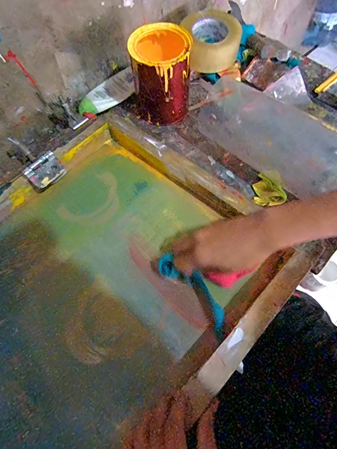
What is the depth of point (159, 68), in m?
0.459
